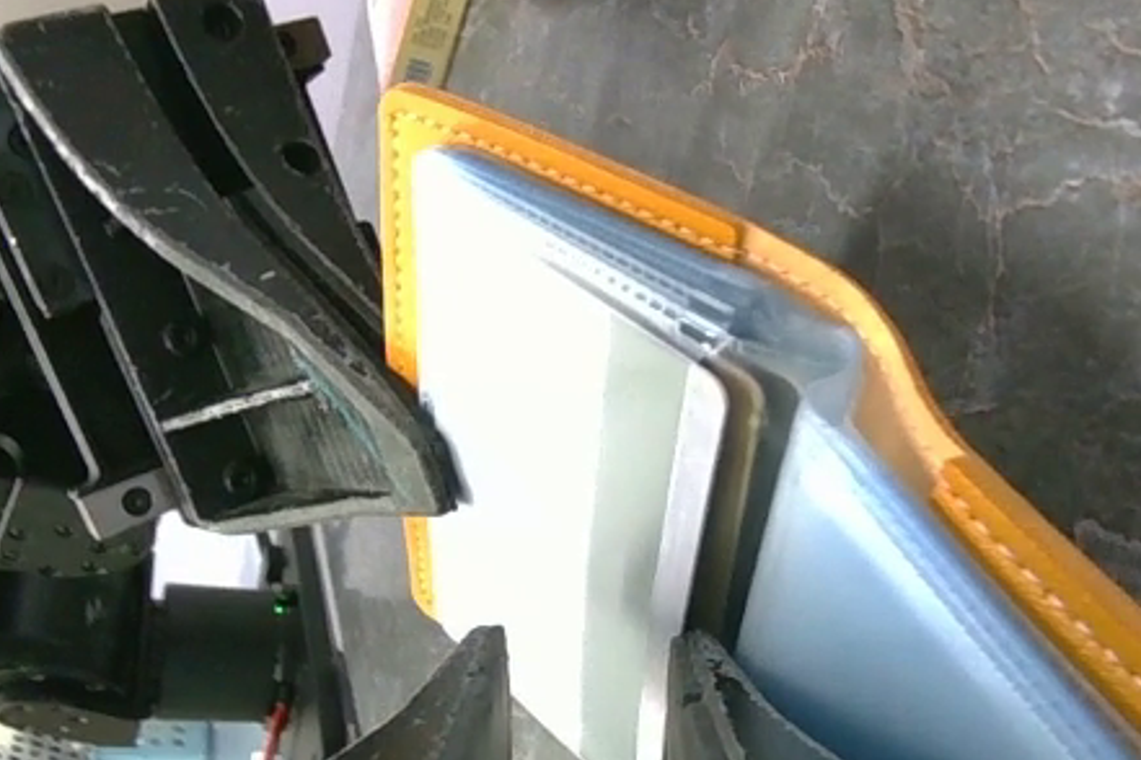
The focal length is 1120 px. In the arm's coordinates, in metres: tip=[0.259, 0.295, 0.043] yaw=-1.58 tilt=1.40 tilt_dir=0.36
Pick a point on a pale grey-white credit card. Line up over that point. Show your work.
Pale grey-white credit card: at (554, 479)
Where the gripper would land: (596, 647)
Error right in the image ≈ 0.005 m (as if seen from straight overhead; perspective puts the point's pixel left of the landing spot)
Error up in the image ≈ 0.021 m
Image right, in the arm's axes = (cos(yaw), sin(yaw)) = (cos(-1.58), sin(-1.58)) = (-0.009, -1.000)
Image up, in the arm's axes = (-sin(yaw), cos(yaw)) = (1.000, -0.009)
Move = error right × image right + error up × image up = 0.005 × (-0.009, -1.000) + 0.021 × (1.000, -0.009) = (0.021, -0.005) m
Goal = tip + move = (0.259, 0.295) + (0.021, -0.005) = (0.280, 0.290) m
Distance to move = √(0.021² + (-0.005)²) = 0.022 m
Already lined up (within 0.02 m)? 0.022 ≥ 0.02, so no
